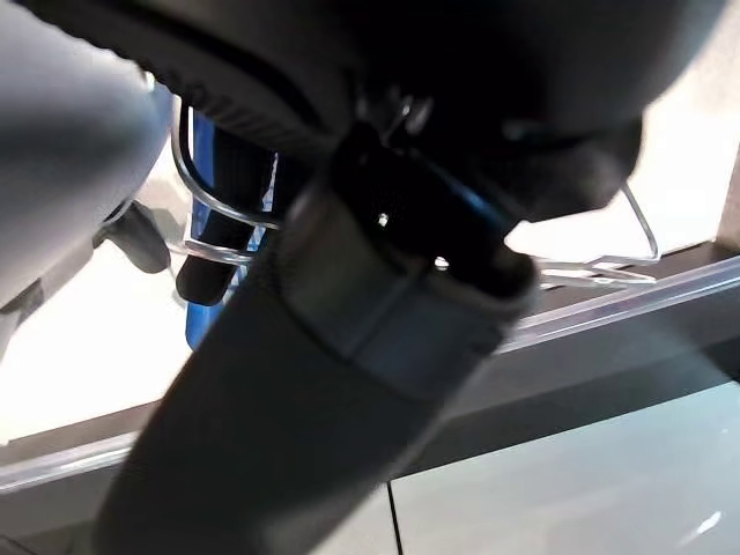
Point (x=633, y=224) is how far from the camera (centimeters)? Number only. 65.2
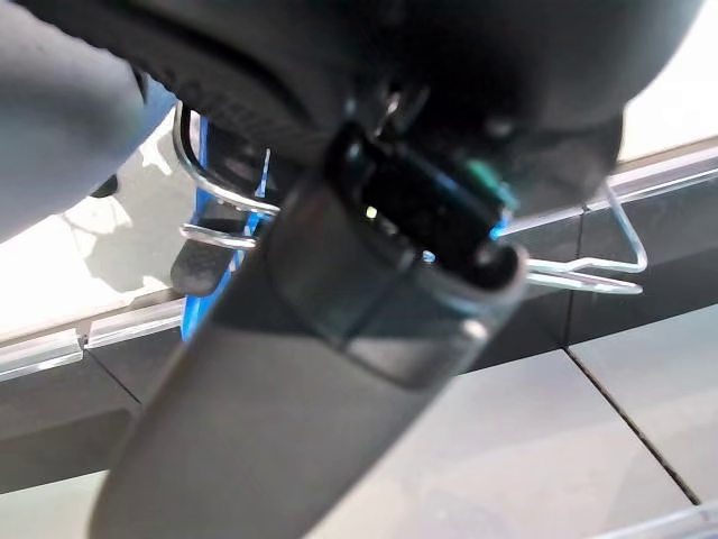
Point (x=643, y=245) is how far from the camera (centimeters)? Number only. 50.8
